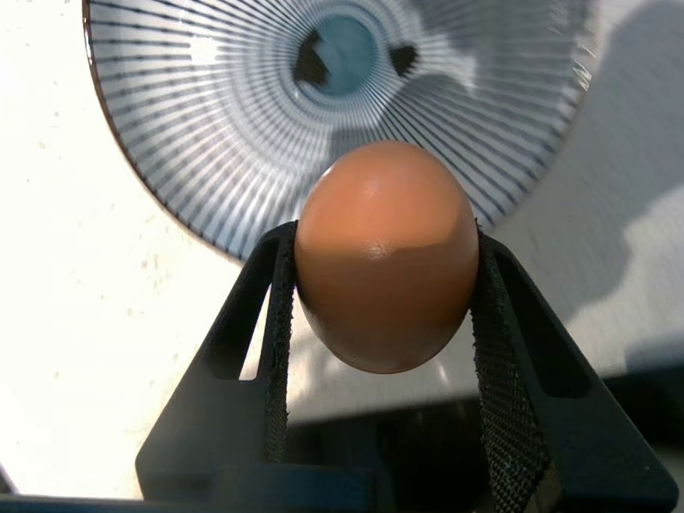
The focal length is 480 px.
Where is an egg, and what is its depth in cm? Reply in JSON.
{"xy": [385, 230], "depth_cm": 9.5}
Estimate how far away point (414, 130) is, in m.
0.209
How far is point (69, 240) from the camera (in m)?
0.226
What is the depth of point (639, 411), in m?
0.304
